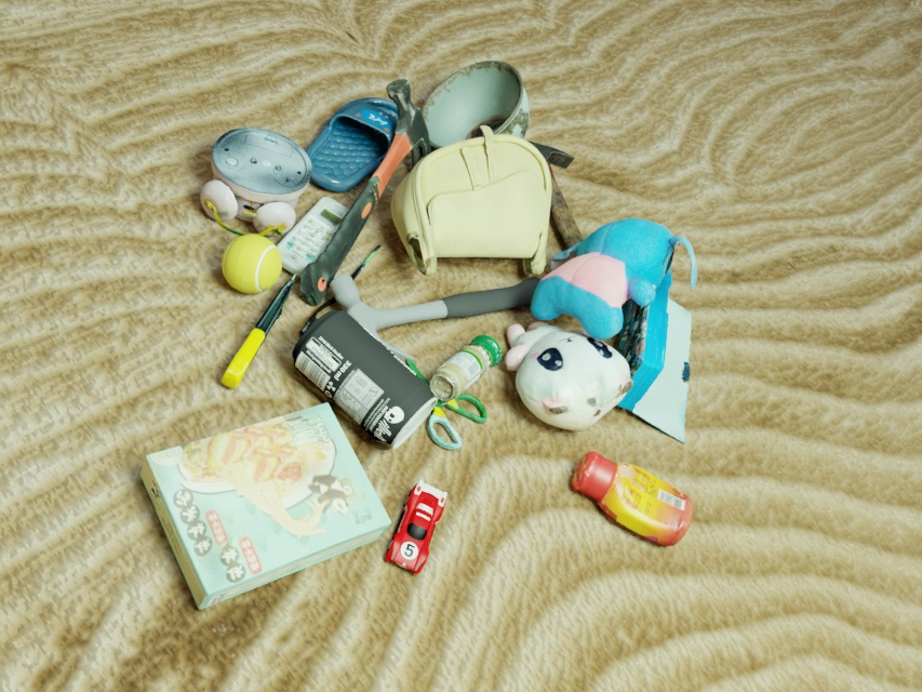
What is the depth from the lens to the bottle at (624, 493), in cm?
110.6
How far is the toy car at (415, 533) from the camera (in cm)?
98.6
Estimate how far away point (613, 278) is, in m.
1.152
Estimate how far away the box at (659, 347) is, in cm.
126.5
